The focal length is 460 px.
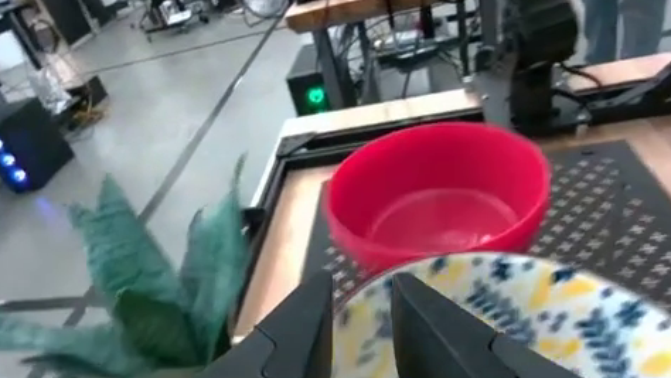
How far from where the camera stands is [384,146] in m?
0.303

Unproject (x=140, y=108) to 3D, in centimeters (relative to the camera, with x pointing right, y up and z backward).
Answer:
(-170.8, 70.5, -402.7)

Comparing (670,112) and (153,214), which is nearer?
(670,112)

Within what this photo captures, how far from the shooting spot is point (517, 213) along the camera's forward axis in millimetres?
270

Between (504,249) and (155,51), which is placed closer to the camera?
(504,249)

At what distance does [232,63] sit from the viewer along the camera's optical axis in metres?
4.421

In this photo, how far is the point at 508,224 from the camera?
27.2 cm

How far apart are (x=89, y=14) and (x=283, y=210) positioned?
5.231 m

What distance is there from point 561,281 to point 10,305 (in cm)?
263.1

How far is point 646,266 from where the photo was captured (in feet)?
0.817

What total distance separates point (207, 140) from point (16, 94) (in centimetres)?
177.8

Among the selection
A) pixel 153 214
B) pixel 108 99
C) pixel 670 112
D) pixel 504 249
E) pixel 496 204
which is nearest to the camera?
pixel 504 249

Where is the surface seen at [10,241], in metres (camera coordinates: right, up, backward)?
(-1.931, -0.310, -2.652)

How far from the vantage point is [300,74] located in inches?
89.91

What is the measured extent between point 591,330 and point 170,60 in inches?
214.87

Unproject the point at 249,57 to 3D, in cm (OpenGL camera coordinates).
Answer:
(-80.4, 122.8, -435.7)

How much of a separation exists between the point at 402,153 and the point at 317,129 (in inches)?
20.26

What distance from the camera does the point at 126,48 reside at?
17.288ft

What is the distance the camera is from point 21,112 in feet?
10.130

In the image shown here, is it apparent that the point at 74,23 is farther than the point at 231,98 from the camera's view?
Yes

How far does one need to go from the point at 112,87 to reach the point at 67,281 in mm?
3150

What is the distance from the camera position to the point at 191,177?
9.046 feet

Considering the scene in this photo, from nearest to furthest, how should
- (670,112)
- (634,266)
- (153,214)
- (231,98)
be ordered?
(634,266), (670,112), (153,214), (231,98)
